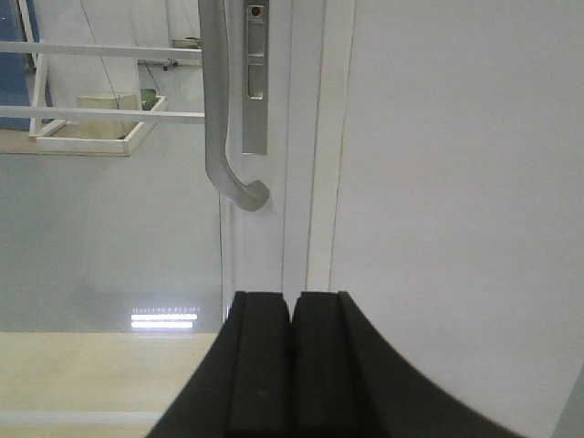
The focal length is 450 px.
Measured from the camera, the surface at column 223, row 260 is 62.4 cm away.
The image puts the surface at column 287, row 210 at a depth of 53.9 cm.
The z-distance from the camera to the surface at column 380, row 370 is 8.2 cm.
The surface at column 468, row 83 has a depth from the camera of 49.4 cm.
